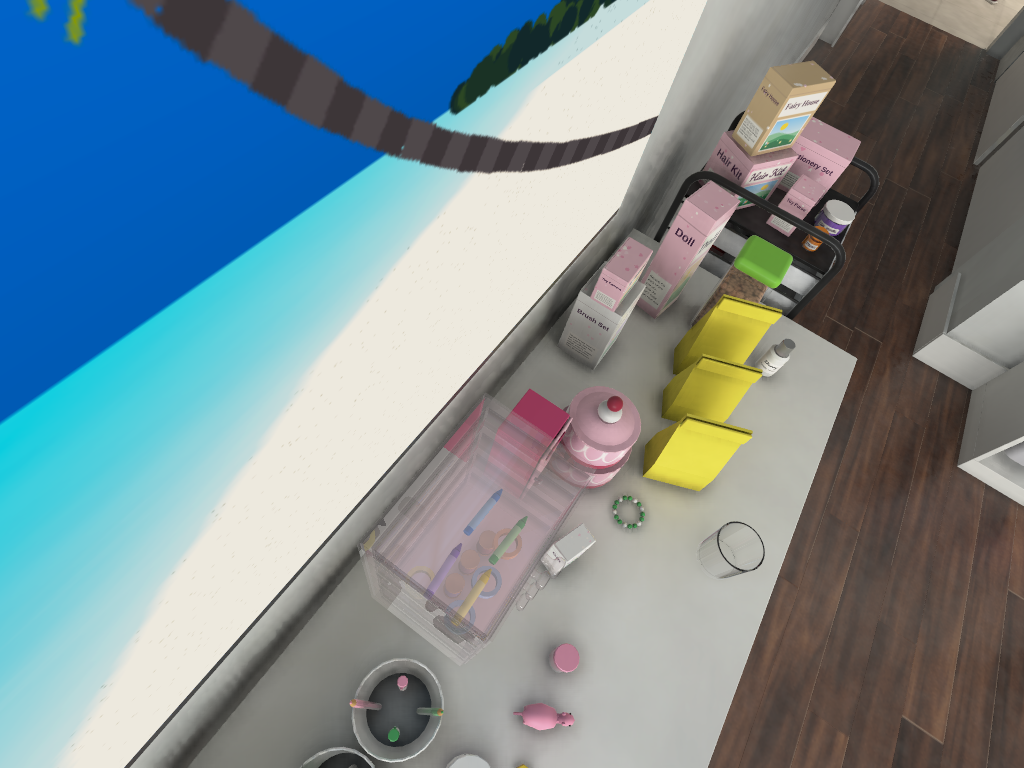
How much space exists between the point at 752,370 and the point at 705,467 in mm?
189

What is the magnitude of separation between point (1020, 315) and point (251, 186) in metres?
2.678

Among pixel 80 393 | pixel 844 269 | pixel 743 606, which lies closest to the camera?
pixel 80 393

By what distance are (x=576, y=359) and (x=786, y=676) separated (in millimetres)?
1202

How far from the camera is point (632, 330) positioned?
121.0cm

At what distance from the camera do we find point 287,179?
0.187 m

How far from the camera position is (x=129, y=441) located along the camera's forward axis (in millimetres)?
194

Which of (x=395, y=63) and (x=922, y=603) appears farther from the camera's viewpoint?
(x=922, y=603)

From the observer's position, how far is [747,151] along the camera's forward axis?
116.2 cm

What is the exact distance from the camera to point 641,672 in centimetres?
86.4

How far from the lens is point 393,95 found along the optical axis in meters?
0.209

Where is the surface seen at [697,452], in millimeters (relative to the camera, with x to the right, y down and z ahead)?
(316, 117, 952)

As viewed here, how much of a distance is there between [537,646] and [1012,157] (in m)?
3.549

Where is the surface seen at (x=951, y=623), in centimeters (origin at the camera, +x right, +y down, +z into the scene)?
(139.6, 76.1, 177.3)

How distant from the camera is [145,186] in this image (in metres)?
0.145

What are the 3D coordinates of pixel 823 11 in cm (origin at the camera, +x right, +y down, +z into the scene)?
(160.1, -191.5, 286.9)

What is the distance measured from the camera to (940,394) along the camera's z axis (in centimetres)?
226.5

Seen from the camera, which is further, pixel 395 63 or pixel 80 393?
pixel 395 63

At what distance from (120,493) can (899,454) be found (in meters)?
2.465

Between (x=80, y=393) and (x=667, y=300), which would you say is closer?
(x=80, y=393)

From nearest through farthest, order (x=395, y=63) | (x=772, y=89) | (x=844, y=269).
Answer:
(x=395, y=63) → (x=772, y=89) → (x=844, y=269)

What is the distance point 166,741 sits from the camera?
651 millimetres

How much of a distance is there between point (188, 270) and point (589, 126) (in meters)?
0.341
